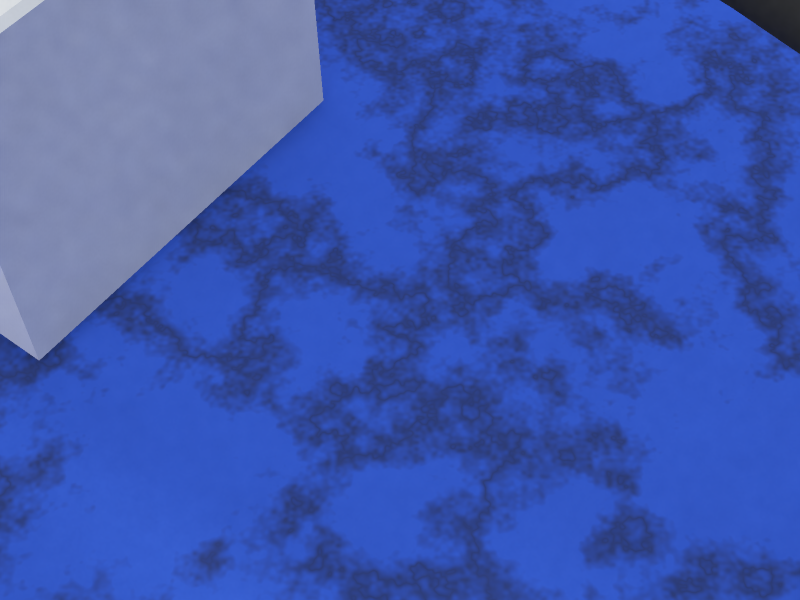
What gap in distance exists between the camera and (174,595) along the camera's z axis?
0.33 m

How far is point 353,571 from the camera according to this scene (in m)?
0.33

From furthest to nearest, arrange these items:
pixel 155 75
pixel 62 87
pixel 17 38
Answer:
1. pixel 155 75
2. pixel 62 87
3. pixel 17 38

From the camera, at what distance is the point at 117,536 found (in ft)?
1.11

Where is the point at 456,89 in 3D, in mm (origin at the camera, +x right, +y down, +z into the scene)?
(18, -66, 429)

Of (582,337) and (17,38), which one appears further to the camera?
(582,337)

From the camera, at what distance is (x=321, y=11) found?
0.45 metres

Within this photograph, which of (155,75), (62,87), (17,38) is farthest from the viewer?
(155,75)

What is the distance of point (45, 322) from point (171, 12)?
0.09 meters

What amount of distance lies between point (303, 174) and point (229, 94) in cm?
3.9

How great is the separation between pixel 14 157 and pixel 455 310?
0.412 feet

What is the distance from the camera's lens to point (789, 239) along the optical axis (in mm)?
390

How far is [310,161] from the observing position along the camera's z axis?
16.21 inches

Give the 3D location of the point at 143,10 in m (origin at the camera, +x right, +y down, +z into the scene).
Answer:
(-0.062, -0.070, 0.332)

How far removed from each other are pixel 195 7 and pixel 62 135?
0.05 m

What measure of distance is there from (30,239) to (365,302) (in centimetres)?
9.3

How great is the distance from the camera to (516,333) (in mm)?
372

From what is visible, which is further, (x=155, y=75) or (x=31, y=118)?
(x=155, y=75)

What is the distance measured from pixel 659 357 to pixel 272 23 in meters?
0.14

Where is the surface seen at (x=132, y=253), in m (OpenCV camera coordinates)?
(-0.074, -0.013, 0.379)

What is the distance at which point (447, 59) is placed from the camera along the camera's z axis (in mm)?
437

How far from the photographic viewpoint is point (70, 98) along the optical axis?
1.069 feet
